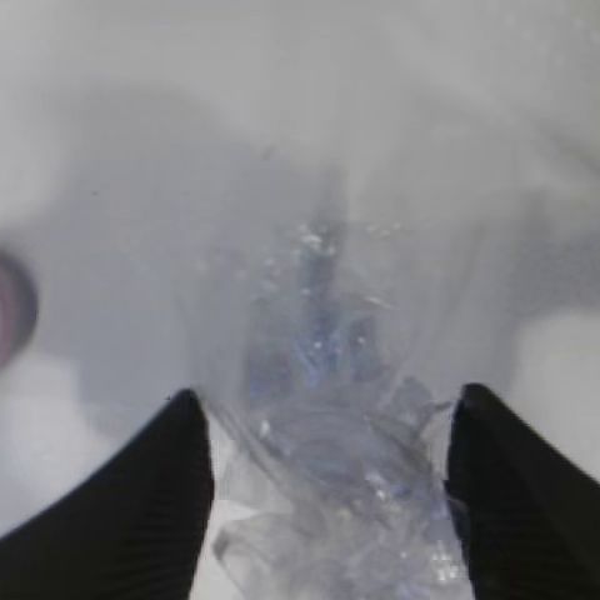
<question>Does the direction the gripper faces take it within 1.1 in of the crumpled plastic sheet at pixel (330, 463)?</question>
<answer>yes</answer>
